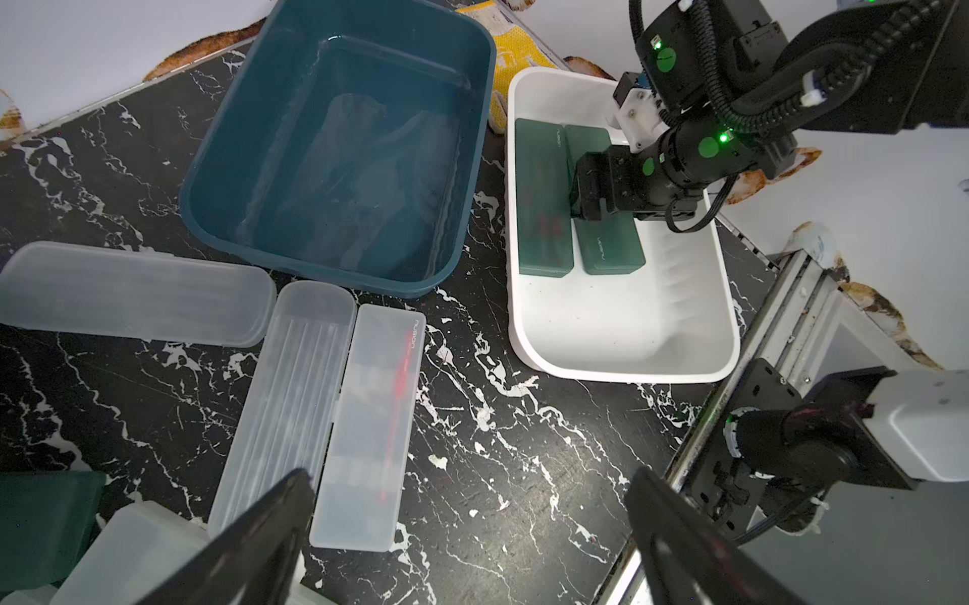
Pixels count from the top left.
Is it a move to the right to line the TCP up with the blue box at <210, 183>?
(a) Yes (b) No

b

How far sideways must you move the gripper to be aligned with the white box at <628, 324>?
(a) right 19 cm (b) left 19 cm

a

Forward distance along the approach axis, fingertips to the blue box at <210, 183>?
(a) 26 cm (b) 100 cm (c) 51 cm (d) 13 cm

a

